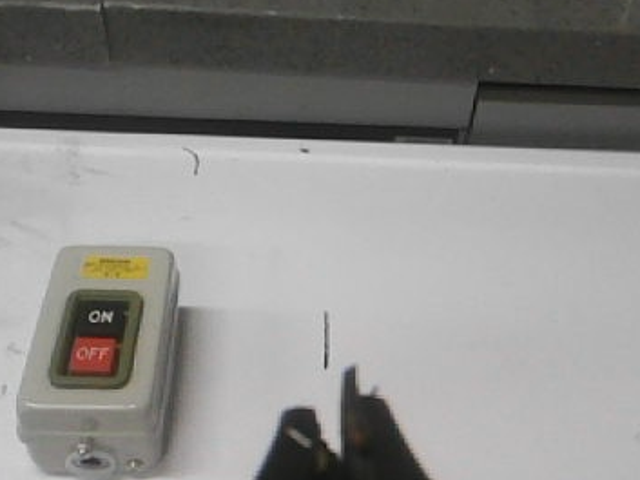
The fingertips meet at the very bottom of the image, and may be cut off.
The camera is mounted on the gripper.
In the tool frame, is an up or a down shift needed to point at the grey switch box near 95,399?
down
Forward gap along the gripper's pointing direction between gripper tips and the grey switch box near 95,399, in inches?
8.5
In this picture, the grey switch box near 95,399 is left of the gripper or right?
left
